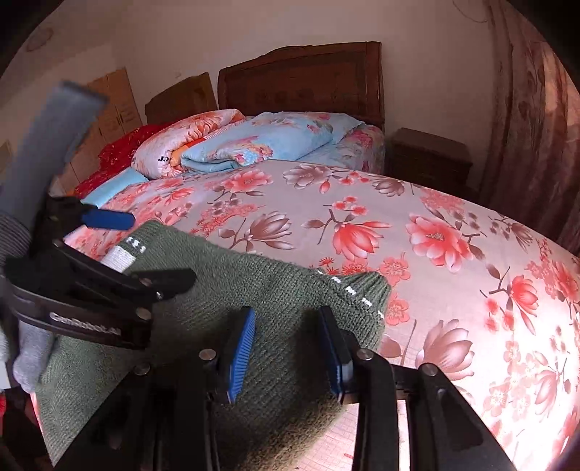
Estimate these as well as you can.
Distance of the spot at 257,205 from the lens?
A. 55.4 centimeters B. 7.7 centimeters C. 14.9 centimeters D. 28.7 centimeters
D
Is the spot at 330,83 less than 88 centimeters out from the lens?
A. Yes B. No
B
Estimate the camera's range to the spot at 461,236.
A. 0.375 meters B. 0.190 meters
B
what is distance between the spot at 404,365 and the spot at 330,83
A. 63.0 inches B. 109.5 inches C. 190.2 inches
A
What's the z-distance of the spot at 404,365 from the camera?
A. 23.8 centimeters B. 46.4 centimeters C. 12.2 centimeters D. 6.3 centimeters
C
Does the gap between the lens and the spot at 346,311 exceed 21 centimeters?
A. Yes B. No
B
